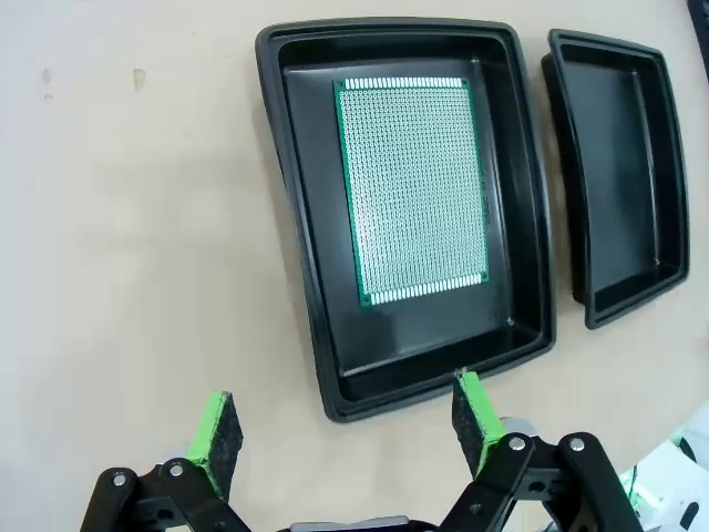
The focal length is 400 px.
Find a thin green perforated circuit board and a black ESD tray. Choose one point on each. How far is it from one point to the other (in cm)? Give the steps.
Thin green perforated circuit board: pixel (414, 185), depth ≈ 21.0 cm
Black ESD tray: pixel (612, 99), depth ≈ 23.8 cm
Difference across the image ≈ 18.2 cm
Depth difference = 23.8 − 21.0 = 2.8 cm
Total distance = √(difference across the image² + depth difference²) = √(18.2² + 2.8²) = 18.4 cm
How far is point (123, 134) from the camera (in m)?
0.169
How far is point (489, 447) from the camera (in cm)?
9.9
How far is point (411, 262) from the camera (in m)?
0.216
